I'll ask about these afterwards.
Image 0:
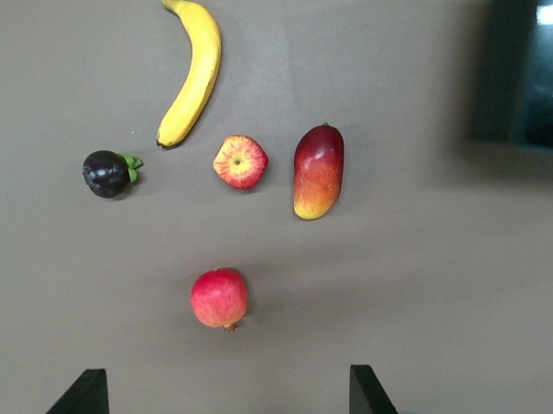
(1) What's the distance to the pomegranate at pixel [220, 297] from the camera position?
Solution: 0.523 m
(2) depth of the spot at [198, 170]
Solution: 0.558 m
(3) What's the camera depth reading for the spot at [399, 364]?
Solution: 0.607 m
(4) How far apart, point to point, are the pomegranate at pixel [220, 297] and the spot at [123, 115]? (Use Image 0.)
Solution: 0.277 m
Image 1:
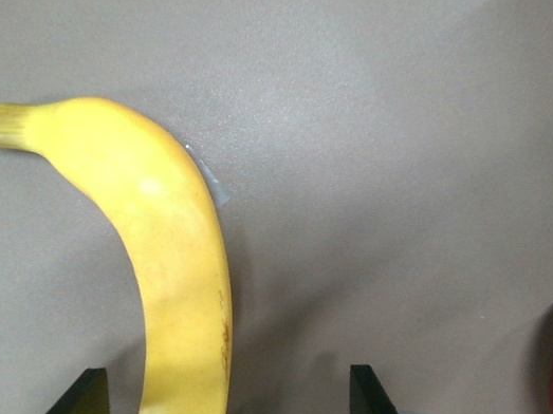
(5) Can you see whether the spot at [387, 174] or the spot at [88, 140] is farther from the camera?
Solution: The spot at [387, 174]
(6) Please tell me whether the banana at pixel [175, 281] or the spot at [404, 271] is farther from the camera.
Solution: The spot at [404, 271]
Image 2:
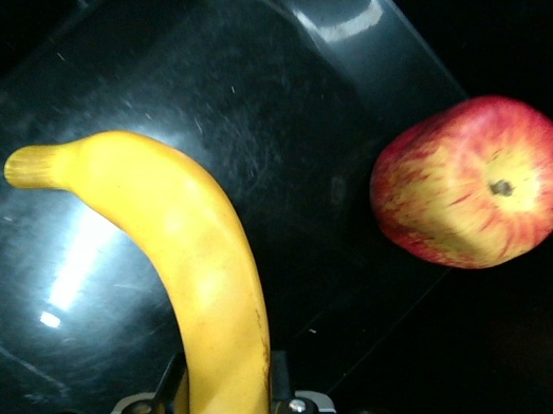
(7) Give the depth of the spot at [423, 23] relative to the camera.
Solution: 0.212 m
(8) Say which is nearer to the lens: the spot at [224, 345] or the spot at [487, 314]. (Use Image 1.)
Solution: The spot at [224, 345]
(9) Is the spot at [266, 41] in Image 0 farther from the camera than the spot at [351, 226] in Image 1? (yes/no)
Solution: Yes
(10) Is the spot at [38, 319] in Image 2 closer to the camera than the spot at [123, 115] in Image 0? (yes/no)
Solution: Yes
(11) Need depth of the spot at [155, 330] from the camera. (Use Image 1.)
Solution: 0.136 m
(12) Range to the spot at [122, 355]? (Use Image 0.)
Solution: 0.596 m
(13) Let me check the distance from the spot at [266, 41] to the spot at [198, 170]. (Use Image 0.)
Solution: 0.192 m
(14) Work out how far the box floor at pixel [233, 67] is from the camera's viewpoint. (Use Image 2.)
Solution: 0.201 m
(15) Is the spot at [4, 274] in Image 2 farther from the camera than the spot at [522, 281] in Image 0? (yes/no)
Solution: No
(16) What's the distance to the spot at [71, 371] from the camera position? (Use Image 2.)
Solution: 0.186 m
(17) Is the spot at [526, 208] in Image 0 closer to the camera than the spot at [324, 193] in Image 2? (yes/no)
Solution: No
